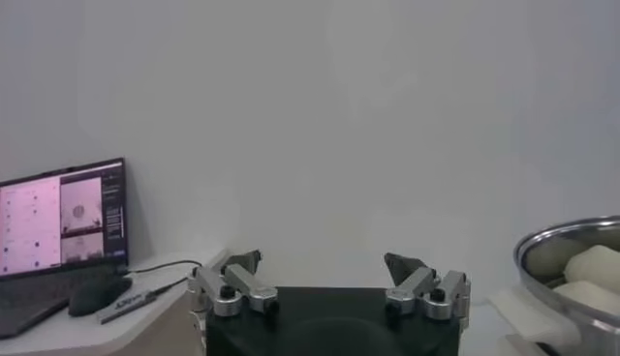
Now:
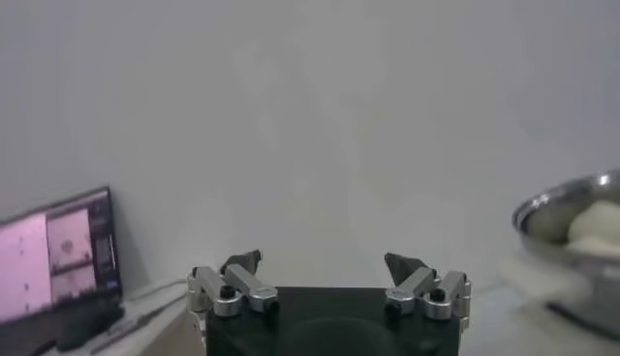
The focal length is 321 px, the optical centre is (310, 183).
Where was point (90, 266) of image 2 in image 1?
[99, 233]
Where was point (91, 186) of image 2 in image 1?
[105, 157]
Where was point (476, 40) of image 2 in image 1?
[504, 62]
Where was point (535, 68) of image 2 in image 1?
[558, 98]
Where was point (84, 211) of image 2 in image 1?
[98, 179]
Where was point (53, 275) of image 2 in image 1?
[64, 237]
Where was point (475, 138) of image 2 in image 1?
[488, 160]
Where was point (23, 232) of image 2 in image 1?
[38, 193]
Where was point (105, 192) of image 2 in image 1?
[119, 163]
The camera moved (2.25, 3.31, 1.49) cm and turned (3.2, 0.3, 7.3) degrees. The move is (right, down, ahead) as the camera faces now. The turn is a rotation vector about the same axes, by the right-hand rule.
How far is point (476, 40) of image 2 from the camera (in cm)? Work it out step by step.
Same point in image 1: (504, 62)
Lens distortion: small
Corrected for the turn = (504, 62) rotated by (-3.2, -0.3, -7.3) degrees = (482, 60)
Disparity in y = 60 - 40 = 20 px
Pixels from centre = 60 - 183 = -123 px
Depth = (focal length * move down - pixels from centre * move ahead) / disparity = (321 * 3.31 - (-123) * 1.49) / 20 = (1062.51 - (-183.27)) / 20 = 1245.78 / 20 = 62.3 cm
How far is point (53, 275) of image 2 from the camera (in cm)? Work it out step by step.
Same point in image 1: (64, 237)
Lens distortion: small
Corrected for the turn = (64, 237) rotated by (-3.2, -0.3, -7.3) degrees = (68, 288)
Disparity in x = 68 - 53 = 15 px
Pixels from centre = 68 - 310 = -242 px
Depth = (focal length * move right - pixels from centre * move ahead) / disparity = (321 * 2.25 - (-242) * 1.49) / 15 = (722.25 - (-360.58)) / 15 = 1082.83 / 15 = 72.2 cm
